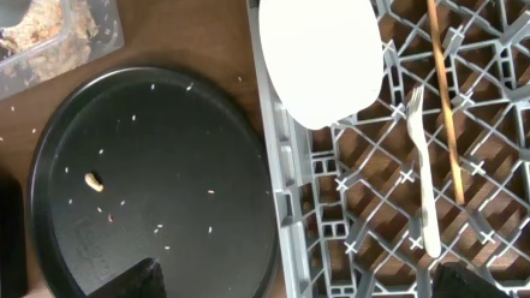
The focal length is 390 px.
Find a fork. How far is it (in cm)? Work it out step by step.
Pixel: (432, 243)
Edges: (413, 90), (432, 255)
Span in pixels = √((432 - 413)² + (255 - 90)²) = 166 px
True span ≈ 15.9 cm
Distance from the camera = focal length · true span / span in pixels = 390 · 15.9 / 166 = 37.4 cm
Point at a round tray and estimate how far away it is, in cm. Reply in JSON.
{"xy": [149, 129], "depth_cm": 48.2}
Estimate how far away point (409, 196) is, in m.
0.393
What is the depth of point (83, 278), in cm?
51.9
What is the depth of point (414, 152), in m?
0.390
